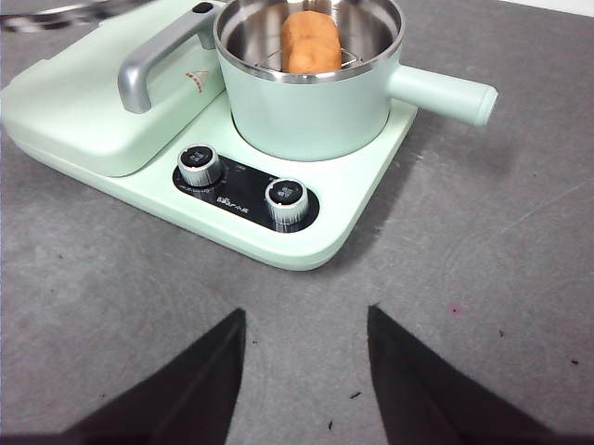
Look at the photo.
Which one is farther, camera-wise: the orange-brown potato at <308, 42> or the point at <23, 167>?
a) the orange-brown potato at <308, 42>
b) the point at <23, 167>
b
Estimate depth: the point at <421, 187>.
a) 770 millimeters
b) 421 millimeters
b
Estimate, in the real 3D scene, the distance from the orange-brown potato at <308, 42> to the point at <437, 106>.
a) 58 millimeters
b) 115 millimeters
b
